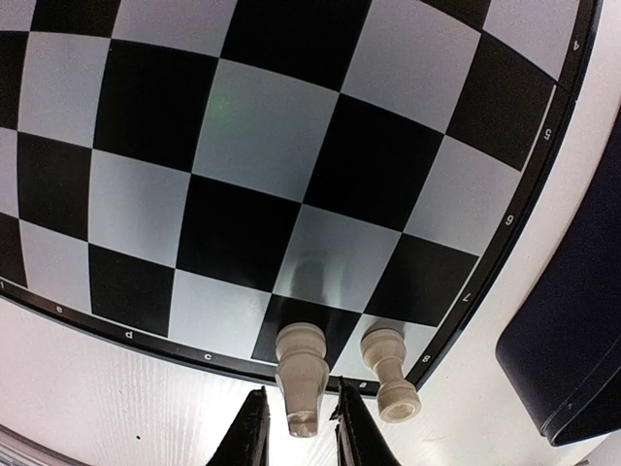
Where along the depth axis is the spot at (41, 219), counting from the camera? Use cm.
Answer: Close to 8.9 cm.
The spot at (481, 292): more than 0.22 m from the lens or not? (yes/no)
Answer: no
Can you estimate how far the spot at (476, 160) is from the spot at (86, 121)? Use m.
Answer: They're about 0.113 m apart.
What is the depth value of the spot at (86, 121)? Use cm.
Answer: Around 7.7 cm.
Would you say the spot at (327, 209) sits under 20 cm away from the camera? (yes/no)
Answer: yes
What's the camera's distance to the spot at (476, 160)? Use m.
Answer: It's roughly 0.088 m from the lens.
